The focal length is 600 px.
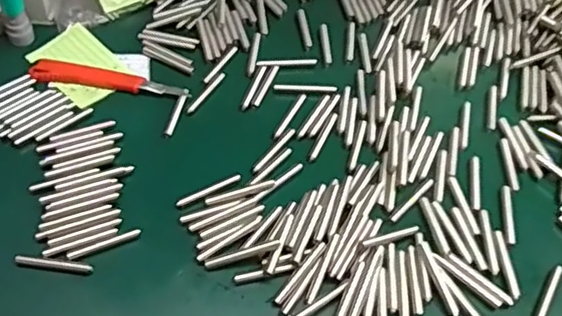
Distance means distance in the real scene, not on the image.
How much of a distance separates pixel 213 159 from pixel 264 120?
67 millimetres

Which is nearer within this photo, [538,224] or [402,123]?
[538,224]

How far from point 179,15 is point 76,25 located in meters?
0.104

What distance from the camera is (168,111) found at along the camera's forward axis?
54.3 centimetres

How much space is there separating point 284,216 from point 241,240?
0.129 ft

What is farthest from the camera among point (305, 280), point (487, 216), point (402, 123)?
point (402, 123)

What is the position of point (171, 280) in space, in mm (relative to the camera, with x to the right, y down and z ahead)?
(-83, 93, 444)

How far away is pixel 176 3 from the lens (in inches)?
25.01

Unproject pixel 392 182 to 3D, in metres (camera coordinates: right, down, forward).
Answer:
(0.090, 0.021, 0.511)

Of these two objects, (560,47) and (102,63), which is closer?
(102,63)

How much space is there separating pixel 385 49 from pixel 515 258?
0.246m

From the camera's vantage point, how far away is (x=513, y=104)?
23.27 inches

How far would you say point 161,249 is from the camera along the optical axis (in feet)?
1.490

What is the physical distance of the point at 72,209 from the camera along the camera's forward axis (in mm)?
456

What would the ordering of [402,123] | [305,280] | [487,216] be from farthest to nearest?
[402,123] > [487,216] > [305,280]

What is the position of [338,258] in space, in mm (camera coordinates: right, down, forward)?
(42, 75, 454)

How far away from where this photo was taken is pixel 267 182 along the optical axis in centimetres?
49.2

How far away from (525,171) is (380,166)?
124 mm

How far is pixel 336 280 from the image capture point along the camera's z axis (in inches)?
17.46

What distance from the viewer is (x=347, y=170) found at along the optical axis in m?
0.518

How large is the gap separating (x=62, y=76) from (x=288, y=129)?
0.217 meters

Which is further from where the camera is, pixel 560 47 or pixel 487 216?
pixel 560 47

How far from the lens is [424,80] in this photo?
603mm
